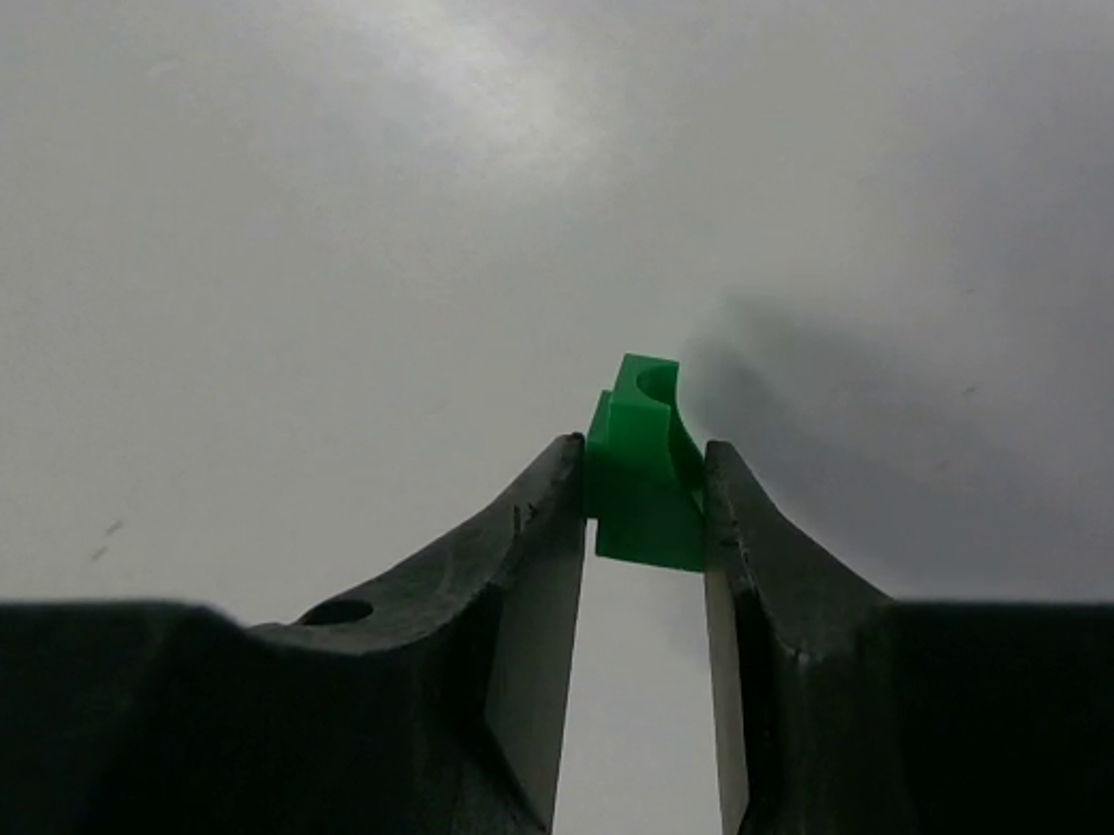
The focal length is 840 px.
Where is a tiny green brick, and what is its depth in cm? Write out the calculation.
Location: (645, 469)
Opposite edges: (644, 358), (644, 564)
Size in pixels = 564 − 358 = 206 px
Actual size ≈ 3.4 cm
Distance = focal length × actual size ÷ size in pixels = 840 × 3.4 ÷ 206 = 13.9 cm
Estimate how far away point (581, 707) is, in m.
0.21
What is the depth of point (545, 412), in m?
0.18
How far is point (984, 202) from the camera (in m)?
0.14
